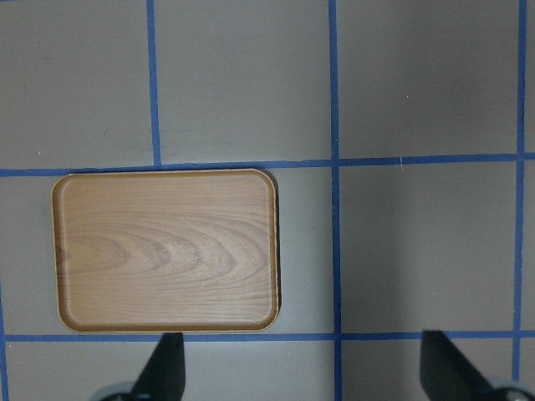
Given the gripper's current pointing direction, how far ahead of the fingertips is the tray at pixel <163, 251>, in millimetres? Answer: about 374mm
Check: the tray at pixel <163, 251> lies to the left of the end effector? (yes/no) Answer: yes
